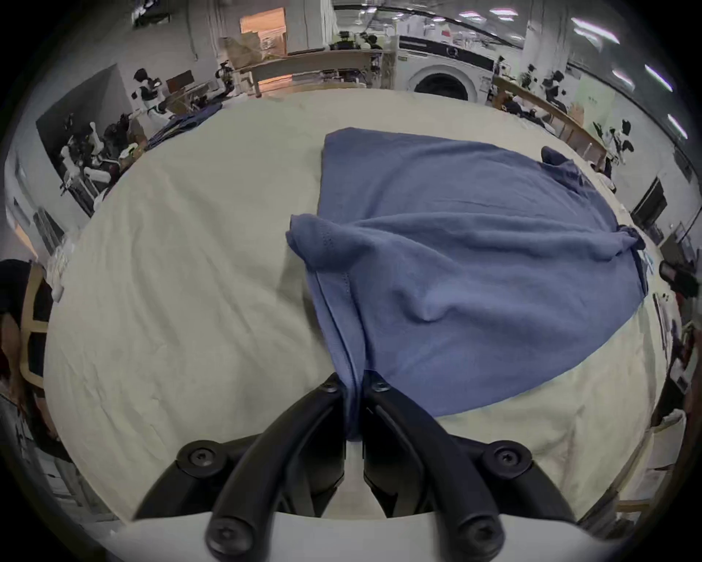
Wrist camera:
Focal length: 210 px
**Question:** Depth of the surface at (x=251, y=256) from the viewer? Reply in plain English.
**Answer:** About 15.5 centimetres.

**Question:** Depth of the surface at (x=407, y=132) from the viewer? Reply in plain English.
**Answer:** About 27.5 centimetres.

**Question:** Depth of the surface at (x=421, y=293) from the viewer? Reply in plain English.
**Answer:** About 15.3 centimetres.

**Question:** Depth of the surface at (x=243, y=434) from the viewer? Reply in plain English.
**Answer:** About 9.4 centimetres.

